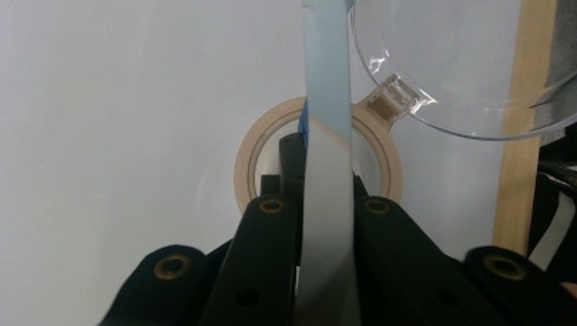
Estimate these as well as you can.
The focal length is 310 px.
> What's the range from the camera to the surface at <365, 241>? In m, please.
Close to 0.071m.
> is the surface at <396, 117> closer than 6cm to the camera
no
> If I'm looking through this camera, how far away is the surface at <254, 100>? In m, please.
The camera is 0.244m from the surface at <254, 100>.
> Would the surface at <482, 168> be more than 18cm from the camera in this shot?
yes
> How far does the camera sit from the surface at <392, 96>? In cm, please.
Looks like 13.4cm.
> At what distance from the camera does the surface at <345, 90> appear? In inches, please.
Estimated at 3.4in.
